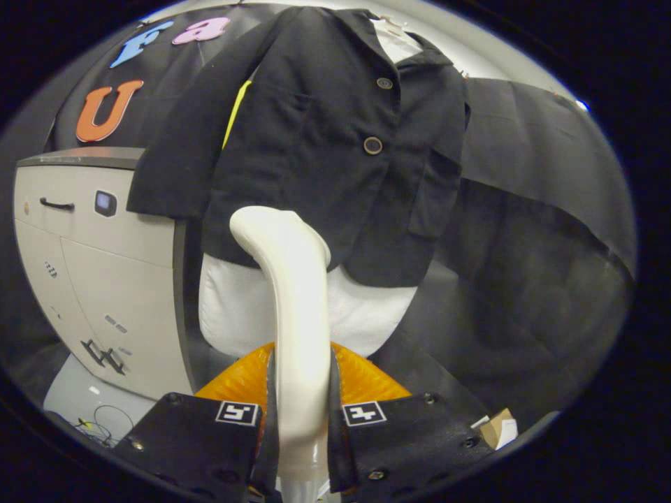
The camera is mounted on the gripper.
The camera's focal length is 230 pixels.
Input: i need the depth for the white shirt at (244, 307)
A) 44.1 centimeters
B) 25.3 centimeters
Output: B
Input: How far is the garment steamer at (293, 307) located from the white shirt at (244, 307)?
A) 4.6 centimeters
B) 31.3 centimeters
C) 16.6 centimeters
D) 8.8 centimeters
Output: C
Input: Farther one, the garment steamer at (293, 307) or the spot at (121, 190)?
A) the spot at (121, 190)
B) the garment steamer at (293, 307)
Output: A
